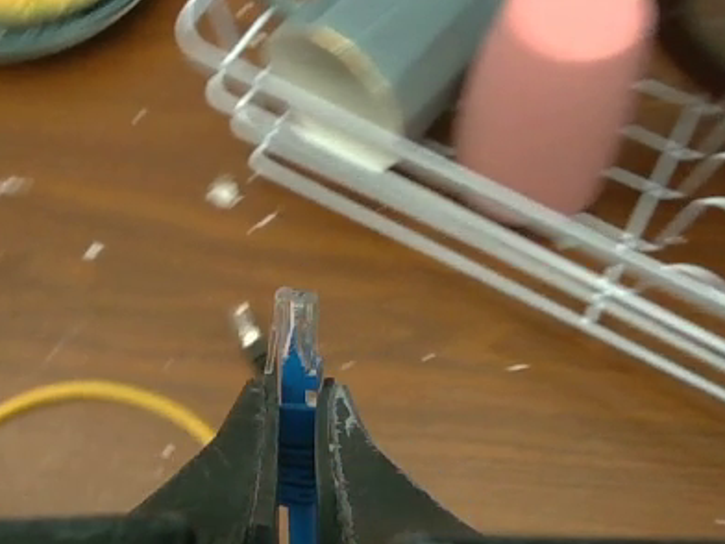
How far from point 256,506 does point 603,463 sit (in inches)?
11.65

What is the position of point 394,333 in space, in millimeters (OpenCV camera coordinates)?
(16, 32, 371)

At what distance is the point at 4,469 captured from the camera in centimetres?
33.8

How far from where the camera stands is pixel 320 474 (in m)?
0.097

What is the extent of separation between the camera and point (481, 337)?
0.370 m

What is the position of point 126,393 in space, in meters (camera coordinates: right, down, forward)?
(-0.118, 0.061, 0.354)

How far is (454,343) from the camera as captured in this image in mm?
369

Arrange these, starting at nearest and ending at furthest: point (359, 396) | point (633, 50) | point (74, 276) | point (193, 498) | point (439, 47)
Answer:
point (193, 498) → point (633, 50) → point (439, 47) → point (359, 396) → point (74, 276)

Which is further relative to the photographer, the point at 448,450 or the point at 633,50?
the point at 448,450

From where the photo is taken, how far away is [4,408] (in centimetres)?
34.9

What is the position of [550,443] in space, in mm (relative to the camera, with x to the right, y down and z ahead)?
(89, 81, 349)

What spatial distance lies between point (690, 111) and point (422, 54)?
0.170 metres

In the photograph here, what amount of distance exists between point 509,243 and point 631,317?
0.072 meters

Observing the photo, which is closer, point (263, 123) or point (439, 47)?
point (439, 47)

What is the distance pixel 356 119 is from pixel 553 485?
0.194 meters

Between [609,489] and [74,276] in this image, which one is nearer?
[609,489]

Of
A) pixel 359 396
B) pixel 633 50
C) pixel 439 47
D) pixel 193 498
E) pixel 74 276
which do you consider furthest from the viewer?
pixel 74 276

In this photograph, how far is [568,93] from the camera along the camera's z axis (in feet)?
0.970

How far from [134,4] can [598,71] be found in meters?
0.280

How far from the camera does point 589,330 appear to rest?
1.219 ft

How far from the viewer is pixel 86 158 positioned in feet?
1.355

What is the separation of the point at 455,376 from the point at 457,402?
0.043 ft

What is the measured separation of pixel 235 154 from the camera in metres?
0.414
